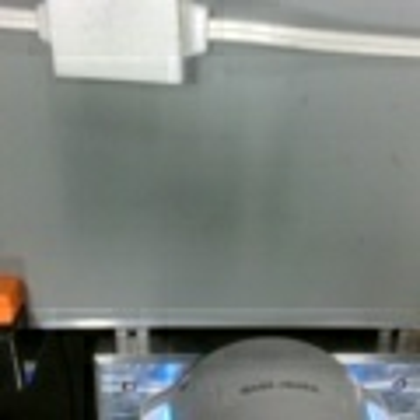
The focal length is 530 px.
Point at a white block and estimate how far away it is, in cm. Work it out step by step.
Position in the image: (106, 40)
Edge pixels: (54, 42), (180, 42)
Size in pixels = 180 - 54 = 126 px
Actual size ~ 4.2 cm
Depth = focal length * actual size / size in pixels = 530 * 4.2 / 126 = 17.7 cm
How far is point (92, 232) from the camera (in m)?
0.230
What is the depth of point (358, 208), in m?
0.230
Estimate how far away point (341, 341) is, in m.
0.397
